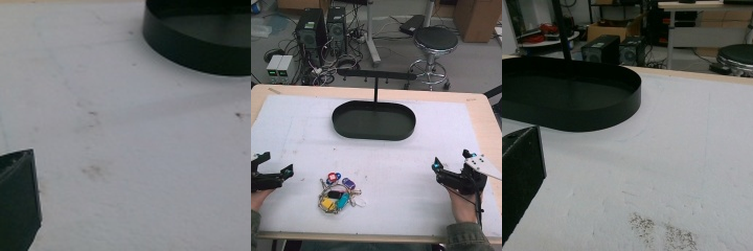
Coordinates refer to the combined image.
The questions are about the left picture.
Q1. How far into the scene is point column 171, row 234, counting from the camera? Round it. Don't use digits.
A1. Sixteen centimetres

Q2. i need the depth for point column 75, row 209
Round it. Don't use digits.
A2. Seventeen centimetres

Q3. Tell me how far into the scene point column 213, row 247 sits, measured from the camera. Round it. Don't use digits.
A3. Sixteen centimetres

